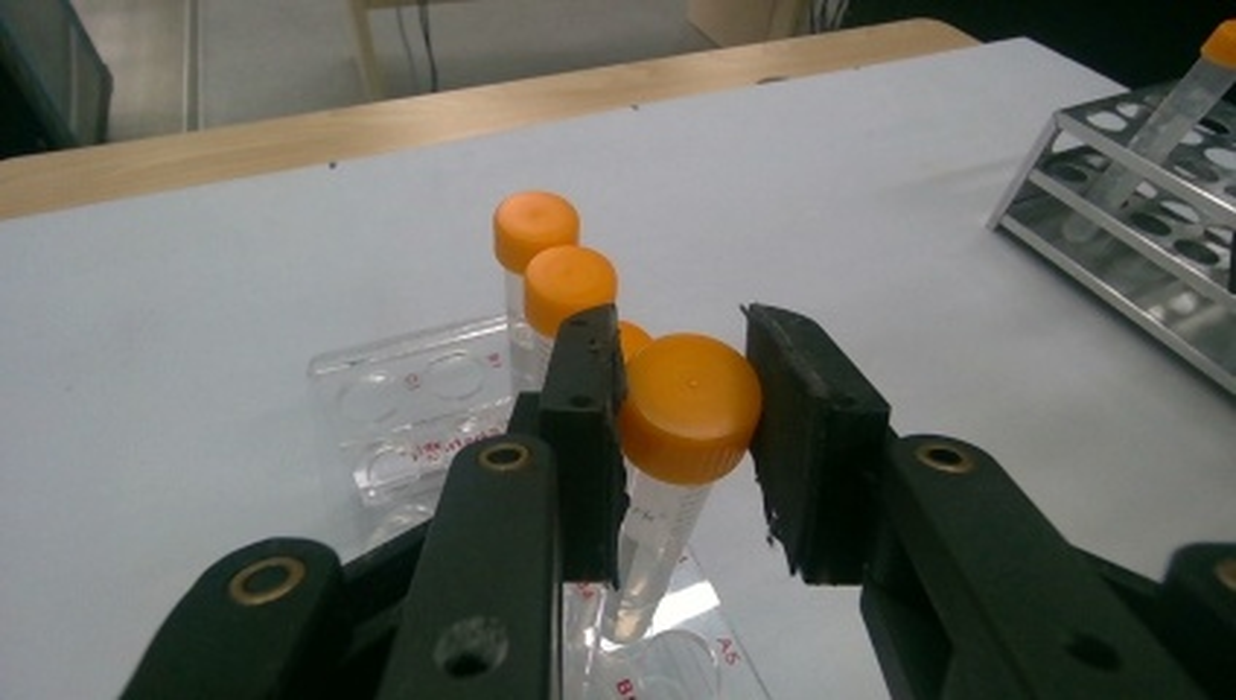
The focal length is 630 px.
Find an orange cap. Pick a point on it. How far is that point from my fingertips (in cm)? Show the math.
Where the fingertips would meet: at (675, 386), depth ~ 11.2 cm
Orange cap: at (689, 415), depth ~ 9.2 cm
Forward = object depth - fingertip depth = 9.2 - 11.2 = -2.0 cm
Right of the fingertips ~ 0.0 cm
Down from the fingertips ~ 0.3 cm
Distance = sqrt(forward**2 + right**2 + down**2) = sqrt((-2.0)**2 + 0.0**2 + 0.3**2) = 2.0 cm
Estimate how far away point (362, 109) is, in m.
0.45
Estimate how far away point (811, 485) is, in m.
0.08
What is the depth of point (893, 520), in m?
0.07
